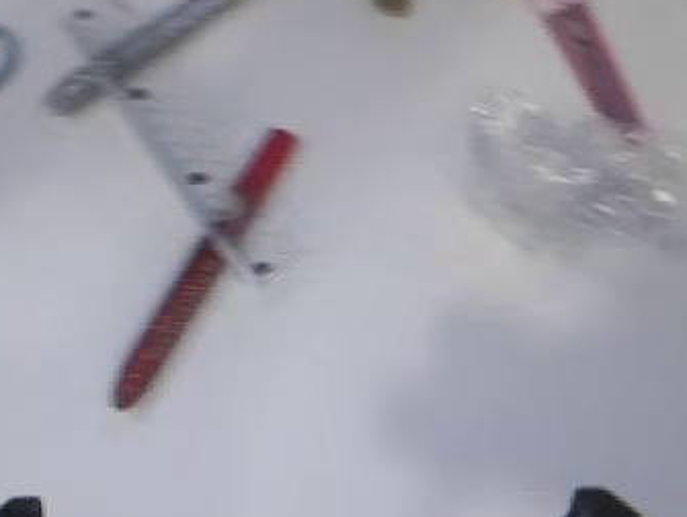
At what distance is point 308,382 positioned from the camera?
395 millimetres

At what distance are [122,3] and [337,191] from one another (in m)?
0.141

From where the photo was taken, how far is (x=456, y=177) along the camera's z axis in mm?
415

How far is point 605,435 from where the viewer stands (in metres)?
0.374

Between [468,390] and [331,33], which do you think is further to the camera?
[331,33]

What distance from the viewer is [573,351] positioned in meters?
0.386

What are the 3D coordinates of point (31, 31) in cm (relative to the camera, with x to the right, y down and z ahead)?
(-14.4, -10.4, 46.7)

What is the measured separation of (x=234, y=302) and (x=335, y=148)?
7.8 centimetres

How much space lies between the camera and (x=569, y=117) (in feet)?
1.372

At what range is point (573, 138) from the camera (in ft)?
1.349

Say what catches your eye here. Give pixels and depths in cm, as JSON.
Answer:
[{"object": "plastic sheet", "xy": [581, 173], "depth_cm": 40.5}, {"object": "pink scissors", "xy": [560, 1], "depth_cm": 43.6}]

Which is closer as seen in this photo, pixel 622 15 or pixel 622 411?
pixel 622 411

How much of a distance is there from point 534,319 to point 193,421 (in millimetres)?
140

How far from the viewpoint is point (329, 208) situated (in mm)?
418

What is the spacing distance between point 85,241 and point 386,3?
16.4cm

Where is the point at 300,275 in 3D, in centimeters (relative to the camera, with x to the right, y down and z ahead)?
(-1.8, 0.7, 41.0)

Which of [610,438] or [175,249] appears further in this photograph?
[175,249]

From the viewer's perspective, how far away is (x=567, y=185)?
40.4 centimetres
